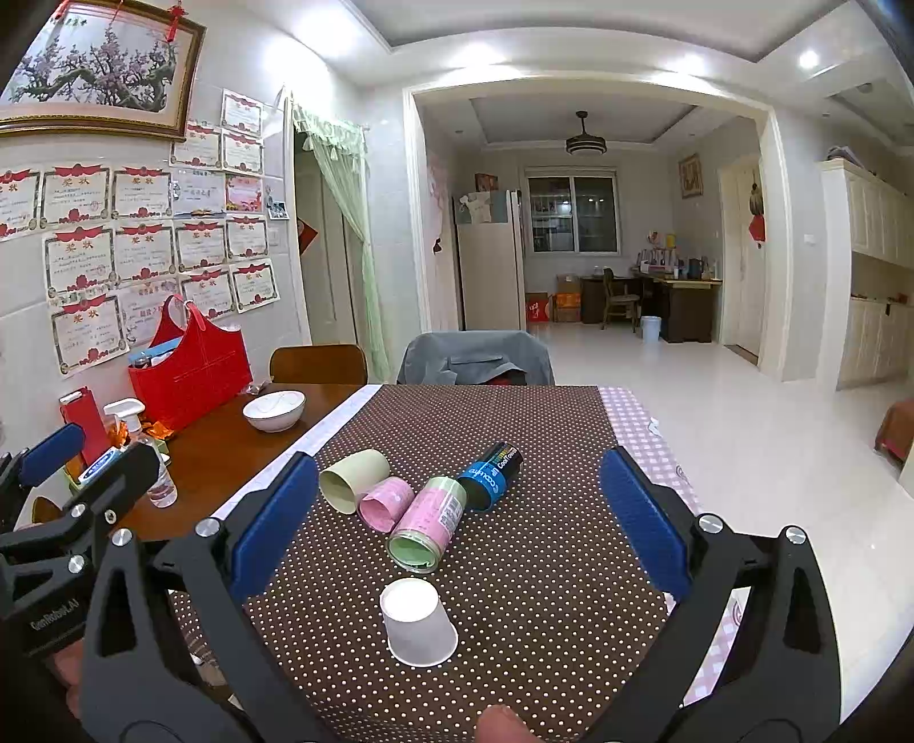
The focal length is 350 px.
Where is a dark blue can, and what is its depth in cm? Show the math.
Pixel: (492, 475)
Opposite edges: (475, 460), (505, 493)
Apparent size = √((505 - 475)² + (493 - 460)²) = 45 px
Real size ≈ 6.5 cm
Depth = focal length × real size / apparent size = 350 × 6.5 / 45 = 50.6 cm
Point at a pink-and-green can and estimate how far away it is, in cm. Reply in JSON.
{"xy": [427, 530], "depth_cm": 37.7}
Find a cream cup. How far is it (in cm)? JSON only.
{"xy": [355, 479], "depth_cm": 48.1}
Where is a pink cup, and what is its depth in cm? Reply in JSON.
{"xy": [386, 503], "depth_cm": 43.9}
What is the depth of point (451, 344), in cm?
122.9
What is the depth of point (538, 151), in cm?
445.7
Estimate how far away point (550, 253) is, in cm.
496.1
